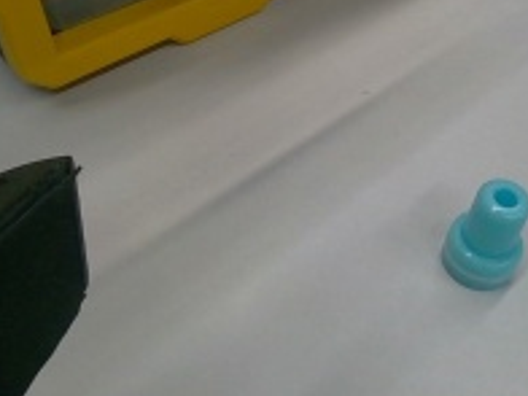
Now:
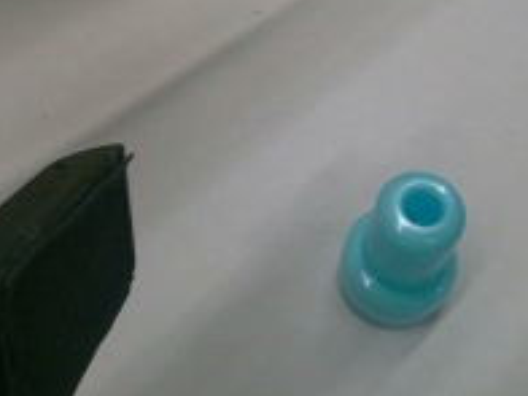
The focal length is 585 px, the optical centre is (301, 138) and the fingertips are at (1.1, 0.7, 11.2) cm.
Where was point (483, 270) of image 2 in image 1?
out of view
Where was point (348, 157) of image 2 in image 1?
[441, 186]
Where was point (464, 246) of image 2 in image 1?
[527, 236]
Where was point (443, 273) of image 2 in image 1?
[515, 250]
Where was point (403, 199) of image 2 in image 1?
[493, 193]
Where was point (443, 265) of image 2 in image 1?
[516, 243]
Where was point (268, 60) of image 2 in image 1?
[377, 124]
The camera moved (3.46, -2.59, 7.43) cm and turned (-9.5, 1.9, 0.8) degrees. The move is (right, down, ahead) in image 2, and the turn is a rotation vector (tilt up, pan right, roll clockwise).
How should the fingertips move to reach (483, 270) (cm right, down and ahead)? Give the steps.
Same point in image 1: out of view, so can't triangulate
Depth ≈ 14.3 cm
Right of the camera = (x - centre x) * depth / focal length = (483 - 301) * 14.3 / 585 = 4.4 cm
Down from the camera = (y - centre y) * depth / focal length = (270 - 138) * 14.3 / 585 = 3.2 cm
Offset = (right, down, depth) - fingertips = (4.4, 3.2, 14.3) - (1.1, 0.7, 11.2) = (3.3, 2.5, 3.1) cm
Is that point where the fingertips would close? no
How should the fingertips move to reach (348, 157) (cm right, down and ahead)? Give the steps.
Same point in image 1: (441, 186)
Lens distortion: small
With the camera's turn undone = (441, 186) rotated by (9.5, -1.9, -0.8) degrees = (421, 87)
Shift in x = 421 - 348 = 73 px
Pixels from centre = 421 - 301 = 120 px
Depth = (focal length * move right - pixels from centre * move ahead) / shift = (585 * 3.46 - 120 * 7.43) / 73 = (2024.1 - 891.6) / 73 = 1132.5 / 73 = 15.5 cm
Right of the camera = (x - centre x) * depth / focal length = (348 - 301) * 15.5 / 585 = 1.2 cm
Down from the camera = (y - centre y) * depth / focal length = (157 - 138) * 15.5 / 585 = 0.5 cm
Offset = (right, down, depth) - fingertips = (1.2, 0.5, 15.5) - (1.1, 0.7, 11.2) = (0.1, -0.2, 4.3) cm
Is that point where the fingertips would close? no
